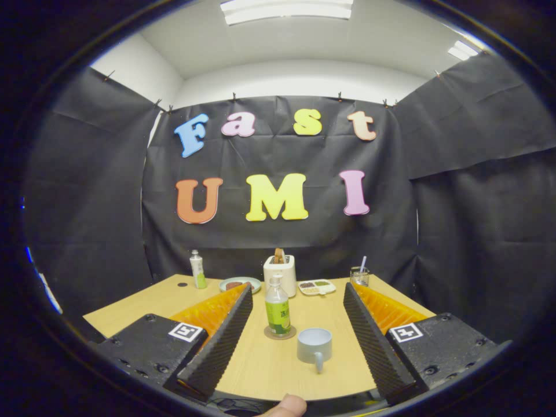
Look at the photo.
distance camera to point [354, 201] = 1020 millimeters
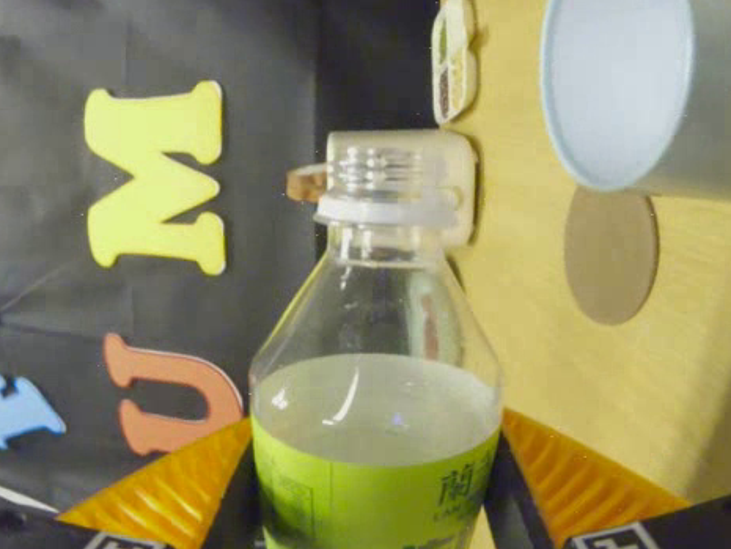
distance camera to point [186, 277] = 884 millimeters
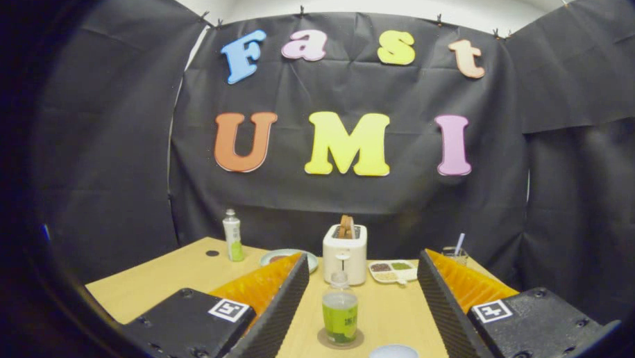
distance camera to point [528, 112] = 661 millimeters
